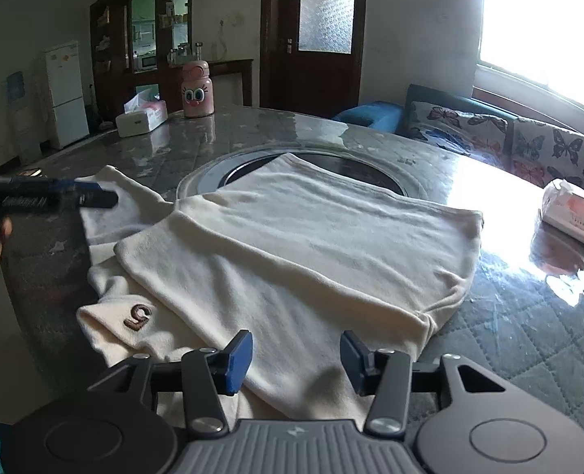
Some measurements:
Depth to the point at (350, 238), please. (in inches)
10.8 inches.
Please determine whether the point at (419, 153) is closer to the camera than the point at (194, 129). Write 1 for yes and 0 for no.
1
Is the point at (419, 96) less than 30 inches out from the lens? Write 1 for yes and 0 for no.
0
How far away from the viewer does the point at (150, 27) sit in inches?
133.7 inches.
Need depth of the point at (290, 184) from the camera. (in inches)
14.5 inches.
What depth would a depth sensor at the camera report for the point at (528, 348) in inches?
6.6 inches.
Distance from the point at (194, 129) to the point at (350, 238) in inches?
19.0 inches.
